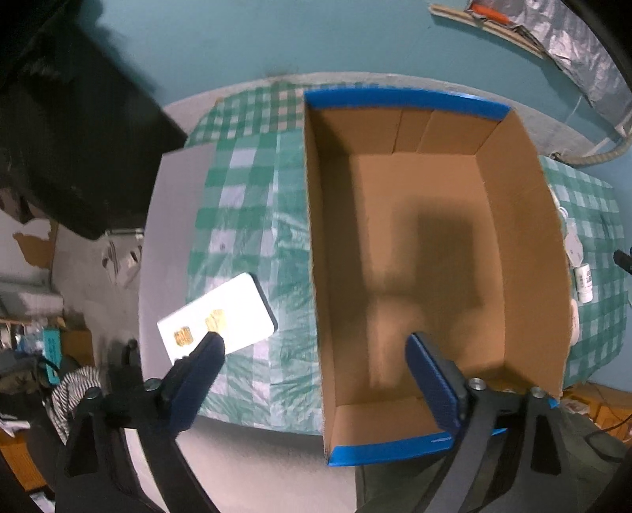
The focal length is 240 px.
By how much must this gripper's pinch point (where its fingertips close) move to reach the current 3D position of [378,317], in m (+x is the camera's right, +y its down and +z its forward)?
(0.067, 0.020, 0.115)

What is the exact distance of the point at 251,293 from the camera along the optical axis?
0.26 m

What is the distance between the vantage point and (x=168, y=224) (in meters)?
0.30

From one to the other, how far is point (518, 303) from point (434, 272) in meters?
0.11

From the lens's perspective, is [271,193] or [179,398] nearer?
[179,398]

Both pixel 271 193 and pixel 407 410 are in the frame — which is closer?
pixel 407 410

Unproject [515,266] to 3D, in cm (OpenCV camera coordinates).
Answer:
(22.4, 0.1, 20.2)

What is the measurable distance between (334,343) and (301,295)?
0.06m

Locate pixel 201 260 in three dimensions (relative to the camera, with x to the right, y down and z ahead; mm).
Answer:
(-143, -6, 281)

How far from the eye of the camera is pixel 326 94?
0.576ft

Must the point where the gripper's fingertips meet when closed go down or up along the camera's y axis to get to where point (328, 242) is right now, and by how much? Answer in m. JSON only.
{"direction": "up", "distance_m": 0.060}

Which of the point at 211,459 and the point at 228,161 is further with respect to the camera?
the point at 211,459

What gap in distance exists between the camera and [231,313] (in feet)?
0.86

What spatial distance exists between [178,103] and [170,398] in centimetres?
109.2

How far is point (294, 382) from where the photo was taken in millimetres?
248

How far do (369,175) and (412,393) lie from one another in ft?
0.84

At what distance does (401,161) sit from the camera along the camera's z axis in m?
0.27

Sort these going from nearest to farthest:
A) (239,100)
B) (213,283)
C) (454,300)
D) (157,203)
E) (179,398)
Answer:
1. (179,398)
2. (454,300)
3. (213,283)
4. (157,203)
5. (239,100)

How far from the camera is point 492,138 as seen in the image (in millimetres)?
200

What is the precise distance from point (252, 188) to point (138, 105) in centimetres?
83.5

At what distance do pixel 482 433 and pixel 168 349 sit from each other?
335 mm

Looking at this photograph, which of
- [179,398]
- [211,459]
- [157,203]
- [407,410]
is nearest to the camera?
[179,398]

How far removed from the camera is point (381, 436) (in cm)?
15.9

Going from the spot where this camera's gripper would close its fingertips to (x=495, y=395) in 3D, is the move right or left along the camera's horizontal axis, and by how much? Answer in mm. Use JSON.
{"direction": "right", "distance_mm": 60}

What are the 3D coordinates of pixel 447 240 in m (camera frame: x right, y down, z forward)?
(0.152, -0.028, 0.247)

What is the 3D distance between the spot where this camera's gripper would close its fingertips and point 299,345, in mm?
135

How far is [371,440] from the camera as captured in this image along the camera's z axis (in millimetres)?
155
